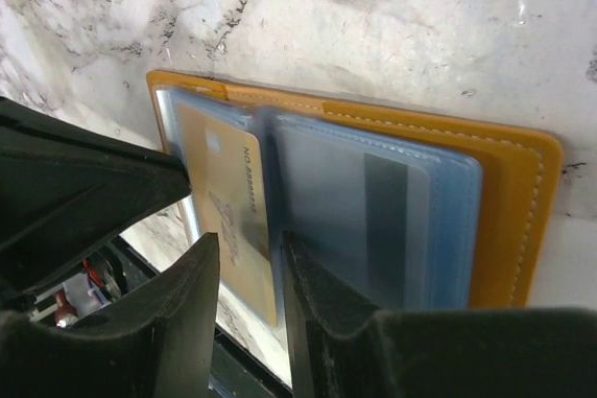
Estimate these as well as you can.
To reach the wallet near <519, 160>, the gold credit card near <222, 155> would have to move horizontally in the image, toward the right.
the depth move for the gold credit card near <222, 155> to reach the wallet near <519, 160>, relative to the camera, is closer
